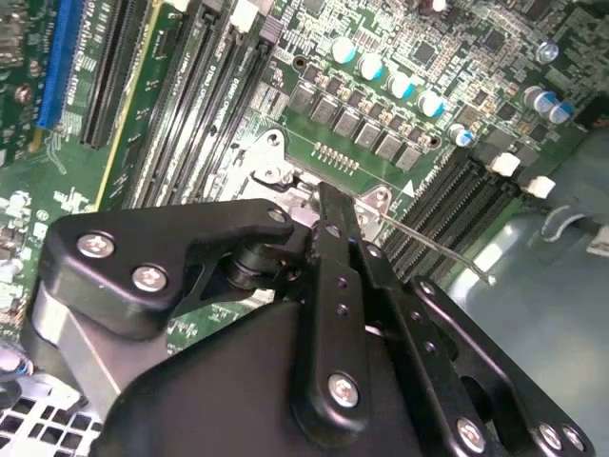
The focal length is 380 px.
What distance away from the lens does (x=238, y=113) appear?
15.8 cm

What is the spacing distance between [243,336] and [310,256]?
0.04 metres

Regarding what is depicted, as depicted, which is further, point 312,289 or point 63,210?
point 63,210

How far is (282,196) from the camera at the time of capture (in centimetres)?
17.1

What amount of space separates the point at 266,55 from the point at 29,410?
289 mm

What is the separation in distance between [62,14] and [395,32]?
121mm

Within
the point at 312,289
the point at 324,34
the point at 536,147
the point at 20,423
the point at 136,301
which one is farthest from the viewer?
the point at 20,423

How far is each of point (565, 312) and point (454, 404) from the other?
0.10 metres

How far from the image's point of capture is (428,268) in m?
0.20

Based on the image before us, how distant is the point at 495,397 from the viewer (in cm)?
9.4

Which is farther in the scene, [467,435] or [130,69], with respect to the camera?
[130,69]

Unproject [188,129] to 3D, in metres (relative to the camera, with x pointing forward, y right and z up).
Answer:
(0.160, -0.049, 0.042)

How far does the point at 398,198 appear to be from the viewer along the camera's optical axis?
0.18 metres

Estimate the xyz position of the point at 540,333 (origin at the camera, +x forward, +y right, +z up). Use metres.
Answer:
(0.149, 0.095, -0.043)

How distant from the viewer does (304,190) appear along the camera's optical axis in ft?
0.56

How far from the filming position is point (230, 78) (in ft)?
0.49

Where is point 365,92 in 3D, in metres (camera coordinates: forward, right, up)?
(0.154, 0.026, 0.055)

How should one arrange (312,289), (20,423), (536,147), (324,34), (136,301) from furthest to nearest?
1. (20,423)
2. (536,147)
3. (324,34)
4. (312,289)
5. (136,301)

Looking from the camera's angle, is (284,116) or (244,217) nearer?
(244,217)

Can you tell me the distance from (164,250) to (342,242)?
6.0 cm

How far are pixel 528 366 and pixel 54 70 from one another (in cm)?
21.6

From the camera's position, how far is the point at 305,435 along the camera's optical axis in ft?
0.19

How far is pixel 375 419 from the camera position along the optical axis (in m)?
0.07
